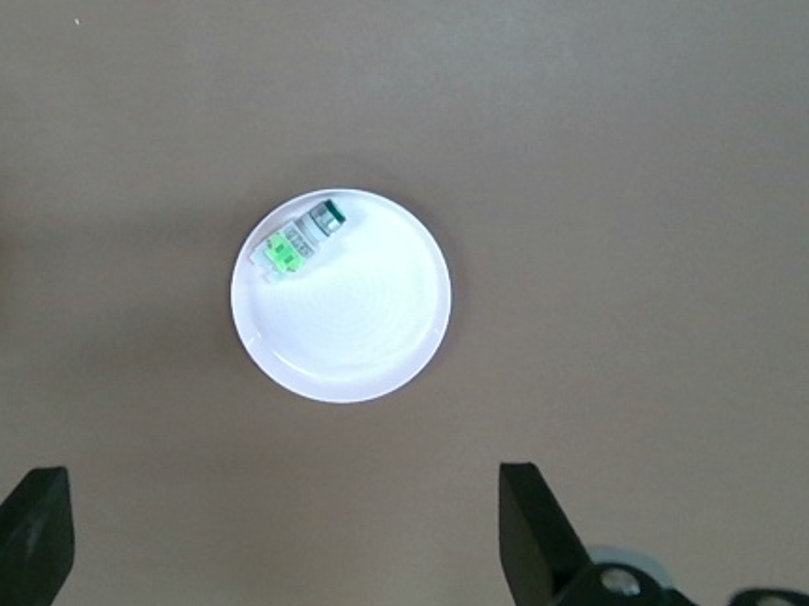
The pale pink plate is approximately 18.6 centimetres in width.
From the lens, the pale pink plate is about 62.5 centimetres away.
